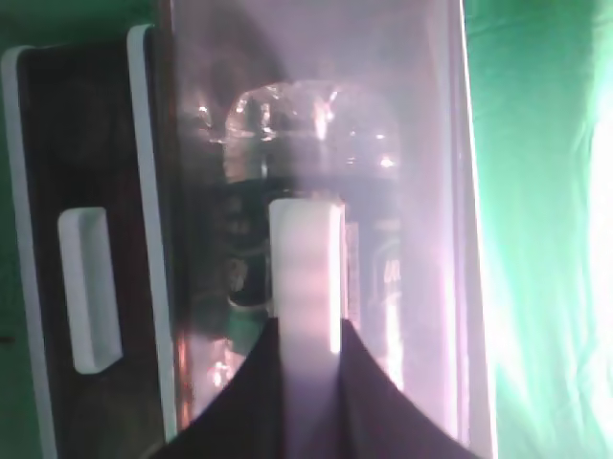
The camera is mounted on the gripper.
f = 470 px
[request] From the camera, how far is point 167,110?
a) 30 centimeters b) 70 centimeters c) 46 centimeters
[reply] a)
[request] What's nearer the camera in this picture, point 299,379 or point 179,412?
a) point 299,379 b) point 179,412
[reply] a)
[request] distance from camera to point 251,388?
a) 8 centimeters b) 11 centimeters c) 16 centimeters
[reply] a)
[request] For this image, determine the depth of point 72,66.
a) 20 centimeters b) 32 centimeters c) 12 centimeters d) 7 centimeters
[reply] b)
